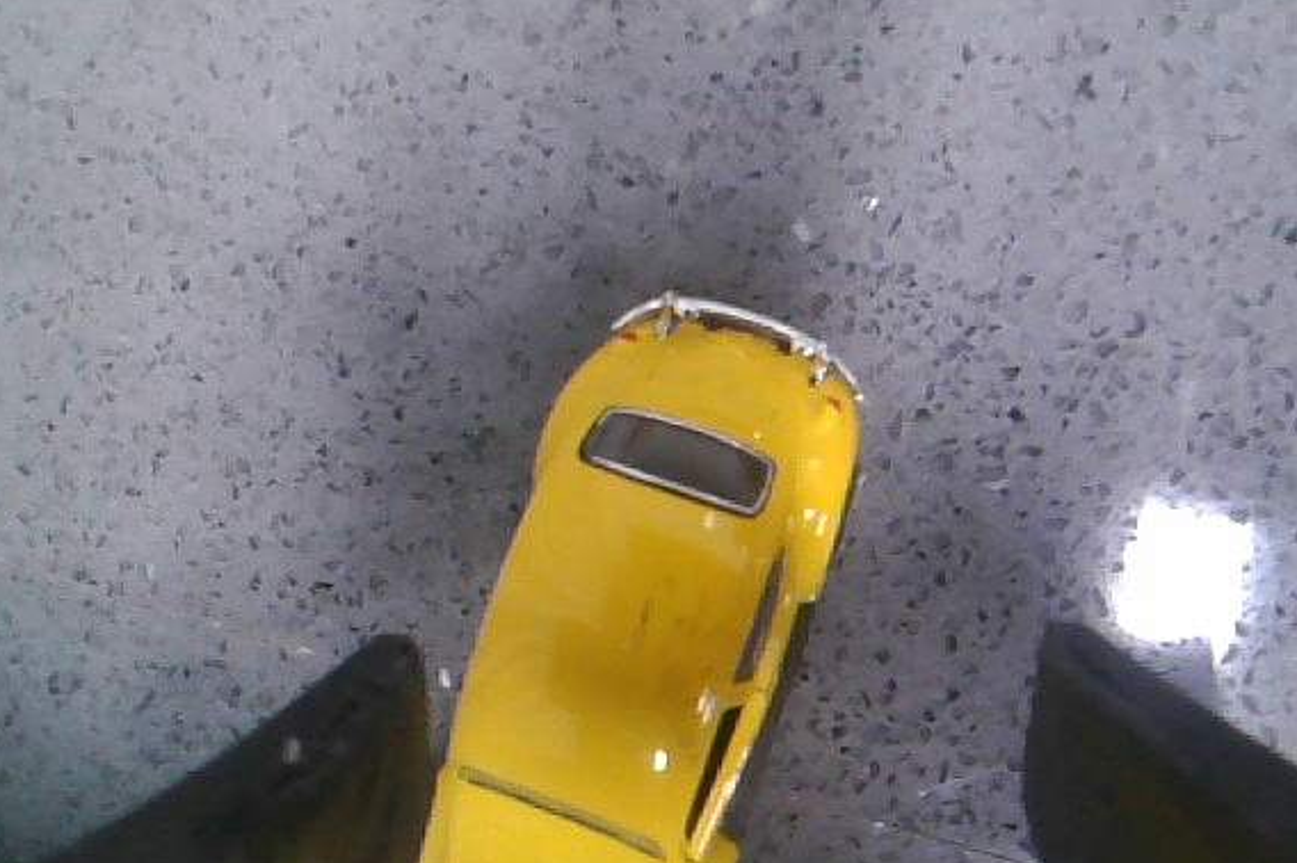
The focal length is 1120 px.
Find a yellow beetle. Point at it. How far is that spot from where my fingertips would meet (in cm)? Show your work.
Where the fingertips would meet: pixel (714, 765), depth ≈ 11.6 cm
Yellow beetle: pixel (663, 571), depth ≈ 13.9 cm
Forward = object depth - fingertip depth = 13.9 - 11.6 = 2.3 cm
Right of the fingertips ≈ -0.6 cm
Down from the fingertips ≈ -1.7 cm
Distance = √(forward² + right² + down²) = √(2.3² + (-0.6)² + (-1.7)²) = 2.9 cm
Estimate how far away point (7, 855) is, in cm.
19.9
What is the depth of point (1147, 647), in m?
0.168
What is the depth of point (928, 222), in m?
0.174
